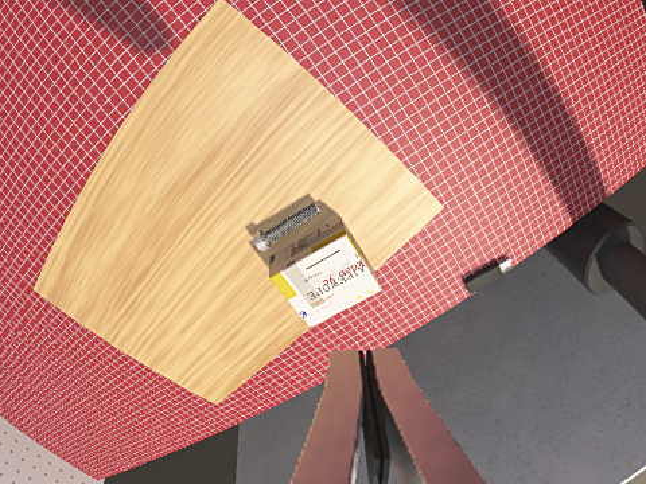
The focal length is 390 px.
<question>Between point (434, 331) and the box located at (323, 273), what's closest to the camera?</question>
<answer>The box located at (323, 273).</answer>
<question>Between the USB stick located at (487, 274) and the bolt located at (284, 226), what's closest to the camera?</question>
<answer>The bolt.</answer>
<question>Between point (368, 309) and point (560, 46), what's closest to the camera?</question>
<answer>Point (560, 46).</answer>
<question>Between point (214, 346) and point (46, 218), what's closest to the camera?</question>
<answer>Point (46, 218).</answer>
<question>Between point (226, 86) and point (642, 211), what's closest to the camera?</question>
<answer>Point (226, 86).</answer>
<question>What distance is there between the box located at (323, 273) and the USB stick located at (487, 274)?</question>
<answer>15.6cm.</answer>
